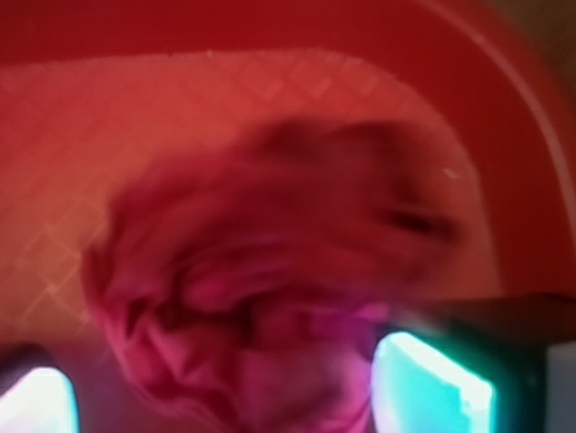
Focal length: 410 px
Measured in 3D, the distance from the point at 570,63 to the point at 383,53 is 3.9 centimeters.
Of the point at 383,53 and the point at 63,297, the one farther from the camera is the point at 383,53.
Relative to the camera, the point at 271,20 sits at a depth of 8.7 centimeters.
